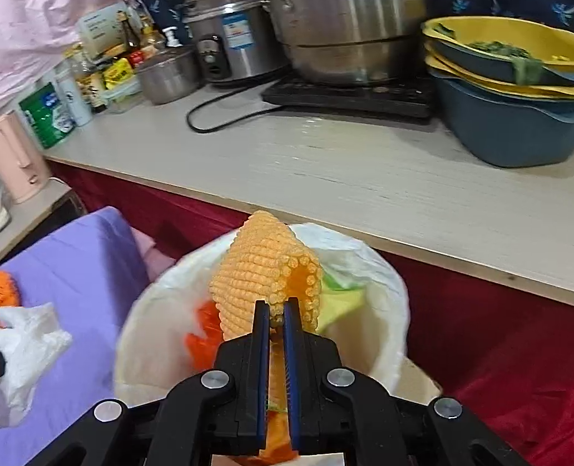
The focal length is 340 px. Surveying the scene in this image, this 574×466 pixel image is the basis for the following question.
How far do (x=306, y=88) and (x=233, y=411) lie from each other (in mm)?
499

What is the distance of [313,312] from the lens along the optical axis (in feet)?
0.429

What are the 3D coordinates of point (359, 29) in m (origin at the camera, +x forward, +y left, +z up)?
(0.386, -0.097, 0.264)

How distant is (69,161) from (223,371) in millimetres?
812

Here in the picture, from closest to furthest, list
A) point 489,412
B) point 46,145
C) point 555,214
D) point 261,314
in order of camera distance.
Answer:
point 261,314, point 555,214, point 489,412, point 46,145

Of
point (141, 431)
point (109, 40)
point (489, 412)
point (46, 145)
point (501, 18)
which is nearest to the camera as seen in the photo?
point (141, 431)

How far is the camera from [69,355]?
0.312 meters

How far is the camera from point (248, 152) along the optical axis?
472 mm

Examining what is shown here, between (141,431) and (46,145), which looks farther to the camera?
(46,145)

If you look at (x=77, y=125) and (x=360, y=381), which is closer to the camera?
(x=360, y=381)

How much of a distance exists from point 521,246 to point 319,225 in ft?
0.629

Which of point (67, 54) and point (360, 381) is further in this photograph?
point (67, 54)

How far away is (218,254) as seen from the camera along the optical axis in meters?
0.350

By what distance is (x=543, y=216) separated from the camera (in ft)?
0.879

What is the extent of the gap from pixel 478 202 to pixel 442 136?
0.137 meters

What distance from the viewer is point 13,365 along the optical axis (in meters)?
0.139

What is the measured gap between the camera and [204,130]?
560mm

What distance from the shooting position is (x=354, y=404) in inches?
2.77

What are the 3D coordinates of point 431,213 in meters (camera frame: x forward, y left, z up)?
(0.307, -0.138, 0.019)

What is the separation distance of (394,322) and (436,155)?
23.2cm

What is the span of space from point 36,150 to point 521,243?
41.73 inches

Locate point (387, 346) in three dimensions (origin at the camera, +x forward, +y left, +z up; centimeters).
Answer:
(22.5, -7.1, -7.9)

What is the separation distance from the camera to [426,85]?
1.374 ft
